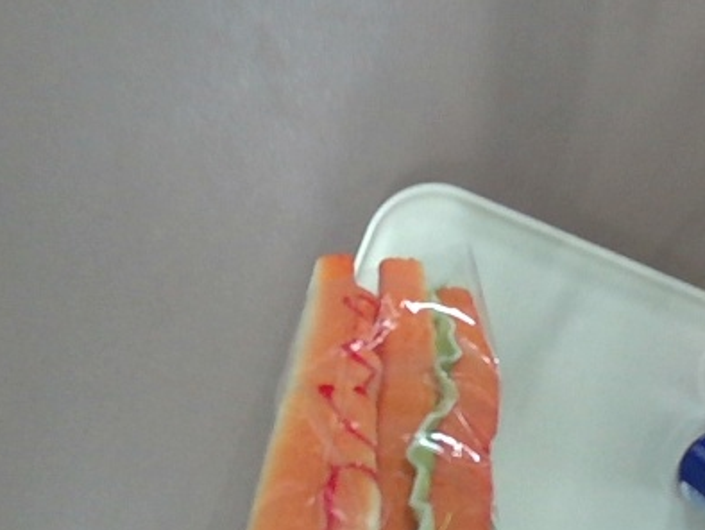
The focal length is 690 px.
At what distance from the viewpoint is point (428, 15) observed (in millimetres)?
330

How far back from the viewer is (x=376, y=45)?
1.091ft

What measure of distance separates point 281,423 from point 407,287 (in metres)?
0.056

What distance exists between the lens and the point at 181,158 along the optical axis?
342 mm

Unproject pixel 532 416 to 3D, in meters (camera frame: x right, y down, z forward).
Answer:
(0.097, 0.081, 0.360)

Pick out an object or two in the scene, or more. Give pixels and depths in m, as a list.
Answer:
- sandwich [374,480]: 0.134 m

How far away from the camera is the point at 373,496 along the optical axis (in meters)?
0.131

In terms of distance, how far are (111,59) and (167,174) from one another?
0.057 m

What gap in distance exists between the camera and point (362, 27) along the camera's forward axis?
33.1 cm

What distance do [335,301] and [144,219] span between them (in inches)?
7.55

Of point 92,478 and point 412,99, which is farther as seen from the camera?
point 92,478

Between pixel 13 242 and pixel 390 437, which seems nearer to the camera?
pixel 390 437

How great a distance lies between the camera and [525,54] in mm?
332

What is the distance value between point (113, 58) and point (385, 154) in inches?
5.26

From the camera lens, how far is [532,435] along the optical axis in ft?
1.189

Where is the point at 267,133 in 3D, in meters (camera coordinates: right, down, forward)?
(-0.040, -0.063, 0.340)

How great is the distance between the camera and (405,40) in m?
0.332

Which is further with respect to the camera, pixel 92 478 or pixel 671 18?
pixel 92 478
